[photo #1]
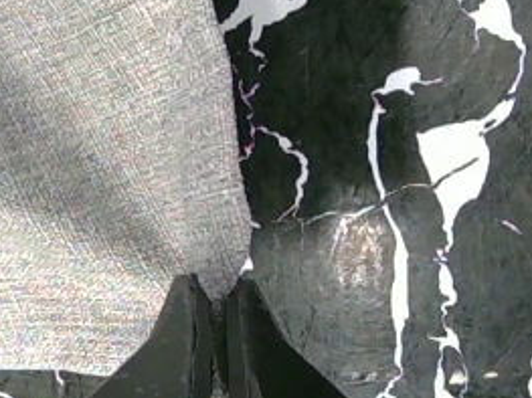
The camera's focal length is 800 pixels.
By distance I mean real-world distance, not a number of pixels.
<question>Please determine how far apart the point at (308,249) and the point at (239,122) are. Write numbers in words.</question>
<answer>Three centimetres.</answer>
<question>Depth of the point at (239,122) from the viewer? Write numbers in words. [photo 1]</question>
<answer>Fifteen centimetres.</answer>
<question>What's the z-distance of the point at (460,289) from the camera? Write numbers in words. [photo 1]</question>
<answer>Seventeen centimetres.</answer>
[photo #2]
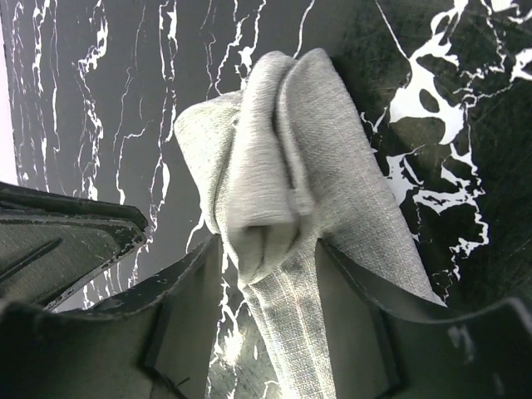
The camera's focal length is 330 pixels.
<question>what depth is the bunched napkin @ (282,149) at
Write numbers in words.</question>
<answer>Twelve centimetres.</answer>
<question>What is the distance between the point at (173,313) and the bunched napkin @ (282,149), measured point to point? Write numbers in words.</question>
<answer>Seven centimetres.</answer>
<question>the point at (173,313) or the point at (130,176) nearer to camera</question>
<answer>The point at (173,313).</answer>
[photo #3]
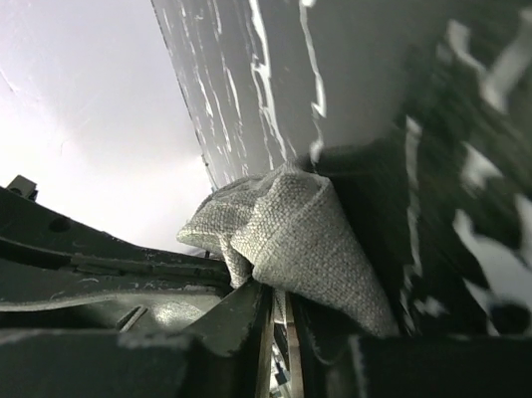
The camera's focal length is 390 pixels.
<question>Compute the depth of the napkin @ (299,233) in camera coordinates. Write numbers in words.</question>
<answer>Nine centimetres.</answer>
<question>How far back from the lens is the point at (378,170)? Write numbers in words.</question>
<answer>Seven centimetres.</answer>
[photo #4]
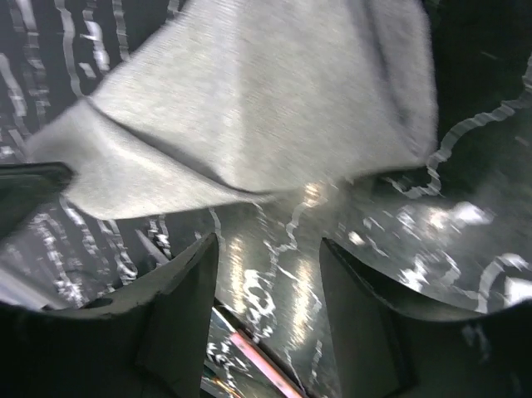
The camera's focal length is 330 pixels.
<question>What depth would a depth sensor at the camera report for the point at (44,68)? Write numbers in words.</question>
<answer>Twenty-five centimetres.</answer>
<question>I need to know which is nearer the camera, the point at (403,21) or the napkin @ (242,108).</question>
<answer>The point at (403,21).</answer>
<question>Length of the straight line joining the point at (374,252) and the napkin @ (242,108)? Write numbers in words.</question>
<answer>Ten centimetres.</answer>
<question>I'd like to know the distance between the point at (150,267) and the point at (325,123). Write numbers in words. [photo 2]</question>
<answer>Twenty-one centimetres.</answer>
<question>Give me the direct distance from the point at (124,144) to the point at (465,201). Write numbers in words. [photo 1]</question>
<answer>Seven centimetres.</answer>
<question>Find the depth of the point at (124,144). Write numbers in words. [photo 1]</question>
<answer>Fifteen centimetres.</answer>
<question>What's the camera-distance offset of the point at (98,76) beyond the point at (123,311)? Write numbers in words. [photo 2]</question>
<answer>Twenty centimetres.</answer>
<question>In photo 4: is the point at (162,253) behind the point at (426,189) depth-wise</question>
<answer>Yes.</answer>
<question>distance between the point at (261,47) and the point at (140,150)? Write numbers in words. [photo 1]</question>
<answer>Three centimetres.</answer>
